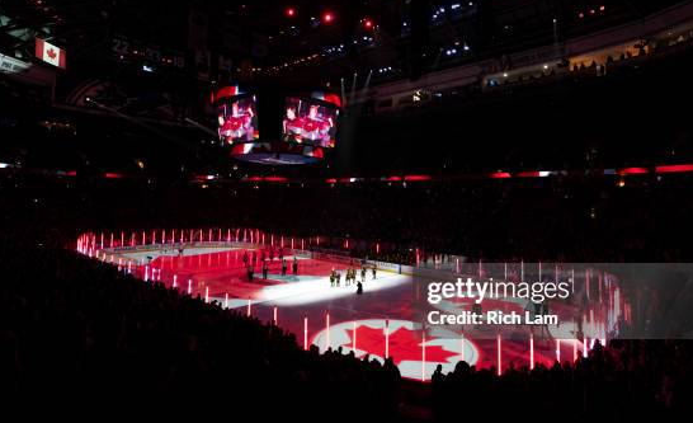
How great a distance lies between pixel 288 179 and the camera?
43007 millimetres

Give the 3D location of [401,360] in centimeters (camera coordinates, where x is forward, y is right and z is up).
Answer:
(1155, 156, -422)

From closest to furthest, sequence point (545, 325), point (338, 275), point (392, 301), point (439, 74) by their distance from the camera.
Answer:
1. point (545, 325)
2. point (392, 301)
3. point (338, 275)
4. point (439, 74)

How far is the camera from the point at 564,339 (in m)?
13.2

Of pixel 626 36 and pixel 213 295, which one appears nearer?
pixel 213 295

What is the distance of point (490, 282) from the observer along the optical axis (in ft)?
66.8

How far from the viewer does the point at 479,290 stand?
19.6m

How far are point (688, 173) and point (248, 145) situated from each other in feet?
67.6

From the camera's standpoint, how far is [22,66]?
1104 inches

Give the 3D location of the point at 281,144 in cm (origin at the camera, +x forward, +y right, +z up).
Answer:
(1692, -271, 276)

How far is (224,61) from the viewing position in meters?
25.6

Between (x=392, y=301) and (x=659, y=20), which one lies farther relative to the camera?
(x=659, y=20)

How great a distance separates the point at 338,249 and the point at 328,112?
622 inches

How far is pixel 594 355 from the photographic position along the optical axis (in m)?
7.64

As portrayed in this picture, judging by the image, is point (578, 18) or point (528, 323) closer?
point (528, 323)

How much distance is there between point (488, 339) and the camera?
1333cm

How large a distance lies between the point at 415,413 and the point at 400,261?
62.2 feet

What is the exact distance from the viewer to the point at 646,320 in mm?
10604

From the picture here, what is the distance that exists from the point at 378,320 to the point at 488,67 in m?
23.2

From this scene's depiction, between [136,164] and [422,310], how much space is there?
35209 millimetres

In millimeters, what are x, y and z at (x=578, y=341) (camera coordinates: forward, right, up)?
(12834, 7263, -4072)

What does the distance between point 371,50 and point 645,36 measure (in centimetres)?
1724

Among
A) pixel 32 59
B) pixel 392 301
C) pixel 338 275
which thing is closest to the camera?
pixel 392 301
